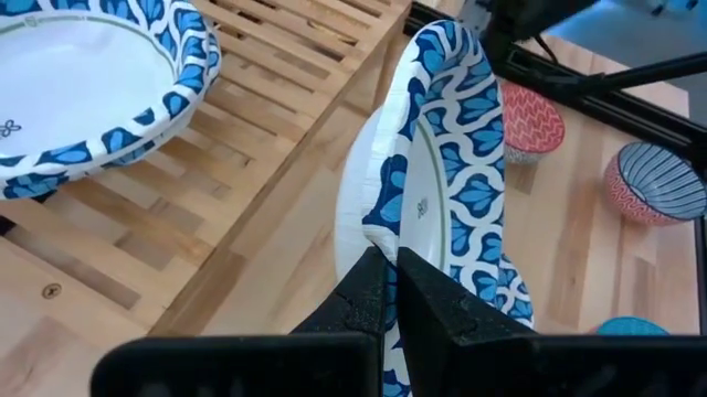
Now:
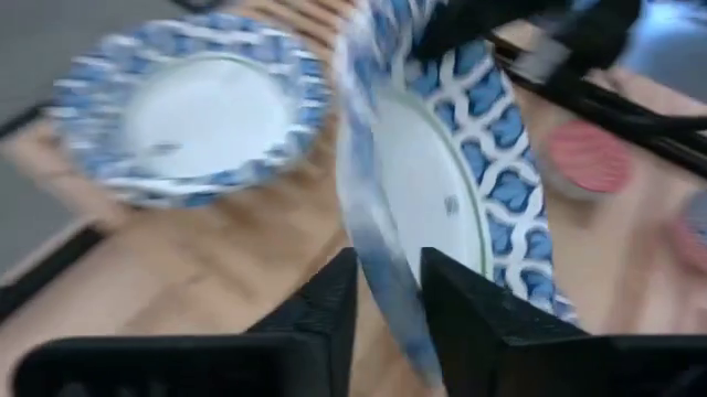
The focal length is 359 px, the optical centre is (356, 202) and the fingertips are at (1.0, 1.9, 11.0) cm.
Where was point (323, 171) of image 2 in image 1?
[211, 139]
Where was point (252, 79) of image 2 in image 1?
[126, 42]
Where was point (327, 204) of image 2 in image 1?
[226, 180]
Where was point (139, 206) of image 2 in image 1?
out of view
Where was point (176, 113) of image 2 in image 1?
[18, 84]
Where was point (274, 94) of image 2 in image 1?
[156, 58]
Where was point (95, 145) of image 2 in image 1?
out of view
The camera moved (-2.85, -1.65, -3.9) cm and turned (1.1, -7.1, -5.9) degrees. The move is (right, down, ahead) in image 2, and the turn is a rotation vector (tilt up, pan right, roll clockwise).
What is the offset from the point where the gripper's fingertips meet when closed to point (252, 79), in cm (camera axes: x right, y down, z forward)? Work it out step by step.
Match in image 1: (126, 42)
Lens distortion: small
Without the rotation = (126, 42) rotated by (-1.1, 7.1, 5.9) degrees = (201, 41)
Parallax in x = 201 - 252 = -51 px
Pixels from centre = 201 - 356 = -155 px
Depth = (focal length · move right - pixels from centre · move ahead) / parallax = (359 · (-2.85) - (-155) · (-3.9)) / (-51) = (-1023.15 - 604.5) / (-51) = -1627.65 / (-51) = 31.9 cm
Right of the camera = (x - centre x) · depth / focal length = (252 - 356) · 31.9 / 359 = -9.2 cm
Down from the camera = (y - centre y) · depth / focal length = (79 - 202) · 31.9 / 359 = -10.9 cm
From the fingertips = (right, down, depth) - fingertips = (-9.2, -10.9, 31.9) - (1.0, 1.9, 11.0) = (-10.2, -12.8, 20.9) cm
Between the fingers? no
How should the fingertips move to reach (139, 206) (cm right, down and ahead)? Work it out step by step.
Match in image 1: out of view, so can't triangulate
Depth ≈ 27.1 cm
Right of the camera = (x - centre x) · depth / focal length = (139 - 356) · 27.1 / 359 = -16.4 cm
Down from the camera = (y - centre y) · depth / focal length = (206 - 202) · 27.1 / 359 = 0.3 cm
From the fingertips = (right, down, depth) - fingertips = (-16.4, 0.3, 27.1) - (1.0, 1.9, 11.0) = (-17.4, -1.6, 16.1) cm
Between the fingers? no
